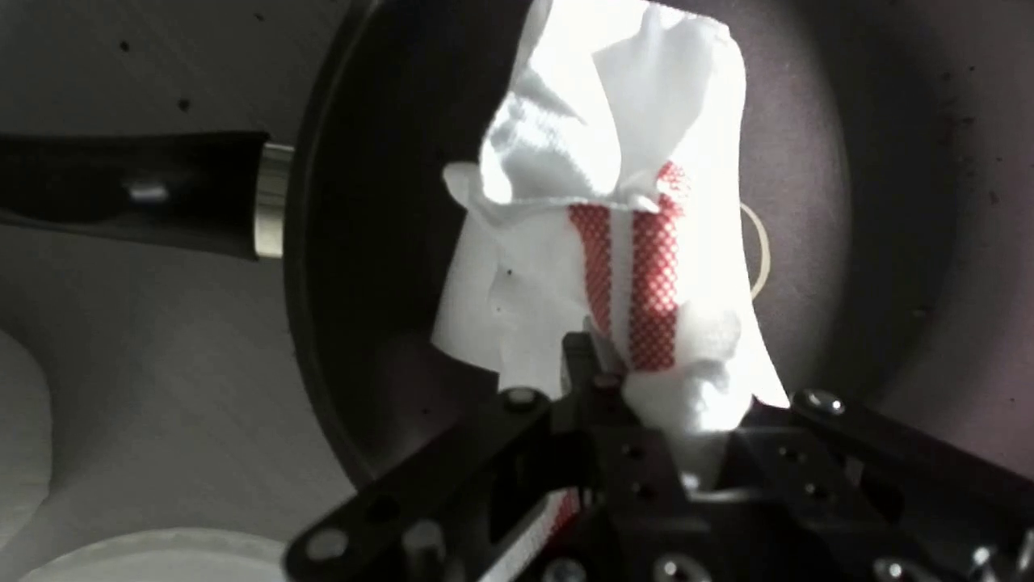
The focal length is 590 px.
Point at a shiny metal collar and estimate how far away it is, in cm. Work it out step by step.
Location: (271, 201)
Edges: (265, 257), (277, 144)
Apparent span = √((277 − 265)² + (257 − 144)²) = 114 px
Real span ≈ 3.8 cm
Distance = focal length × real span / apparent span = 590 × 3.8 / 114 = 19.7 cm
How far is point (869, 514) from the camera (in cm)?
8.5
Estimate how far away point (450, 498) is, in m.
0.092
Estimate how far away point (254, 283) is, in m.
0.248
